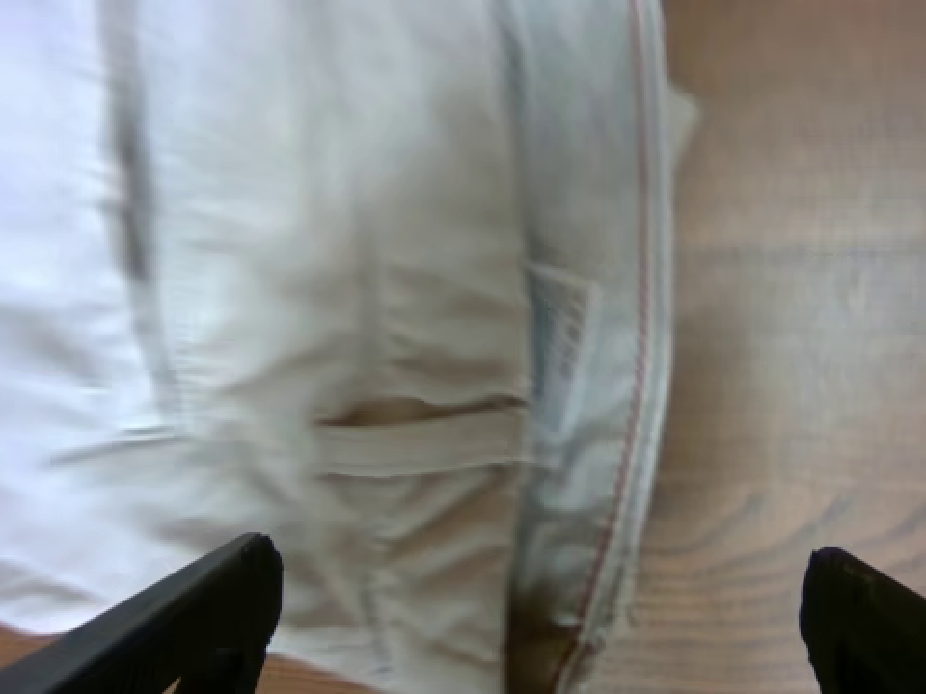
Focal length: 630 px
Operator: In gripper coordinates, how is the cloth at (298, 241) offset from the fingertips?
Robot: Left by 6.1 centimetres / up by 2.8 centimetres / forward by 8.0 centimetres
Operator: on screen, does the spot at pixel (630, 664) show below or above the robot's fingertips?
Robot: Below
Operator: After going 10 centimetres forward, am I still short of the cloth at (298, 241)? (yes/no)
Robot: No
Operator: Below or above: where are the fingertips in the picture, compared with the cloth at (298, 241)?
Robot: Below
